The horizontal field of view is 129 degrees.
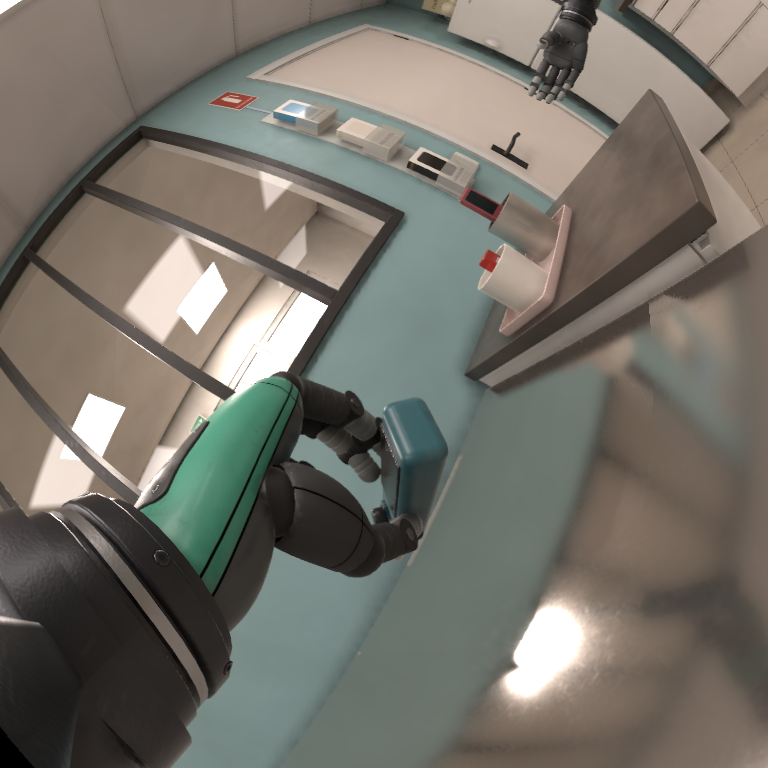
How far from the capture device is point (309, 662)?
20.78 inches

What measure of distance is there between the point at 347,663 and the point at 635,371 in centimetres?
72.3

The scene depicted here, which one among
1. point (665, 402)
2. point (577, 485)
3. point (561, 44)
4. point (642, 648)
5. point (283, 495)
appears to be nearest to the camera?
point (283, 495)

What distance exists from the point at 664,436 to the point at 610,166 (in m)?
0.455

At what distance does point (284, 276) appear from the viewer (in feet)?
2.327

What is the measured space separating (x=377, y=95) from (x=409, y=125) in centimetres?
23.9

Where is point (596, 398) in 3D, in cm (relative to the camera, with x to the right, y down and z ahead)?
(22.9, 1.6, 31.9)

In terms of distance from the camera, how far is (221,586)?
0.199 ft

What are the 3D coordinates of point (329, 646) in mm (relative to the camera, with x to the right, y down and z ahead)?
(-110, 532, 545)

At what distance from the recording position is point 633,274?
290 millimetres

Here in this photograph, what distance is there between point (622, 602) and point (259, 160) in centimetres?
112.6

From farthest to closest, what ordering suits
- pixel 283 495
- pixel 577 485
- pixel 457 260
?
1. pixel 457 260
2. pixel 577 485
3. pixel 283 495

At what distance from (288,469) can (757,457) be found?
25.2cm

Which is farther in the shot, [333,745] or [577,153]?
[577,153]

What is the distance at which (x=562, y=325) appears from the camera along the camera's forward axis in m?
0.430

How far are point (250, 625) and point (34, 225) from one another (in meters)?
1.370

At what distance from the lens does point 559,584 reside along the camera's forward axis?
0.230m

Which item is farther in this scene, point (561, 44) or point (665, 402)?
point (561, 44)

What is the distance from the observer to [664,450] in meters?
0.197

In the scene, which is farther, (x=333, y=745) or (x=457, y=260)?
(x=457, y=260)

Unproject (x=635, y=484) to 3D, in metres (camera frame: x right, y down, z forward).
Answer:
(0.199, 0.079, 0.212)

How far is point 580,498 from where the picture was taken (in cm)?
26.9

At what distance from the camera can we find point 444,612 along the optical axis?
14.49 inches
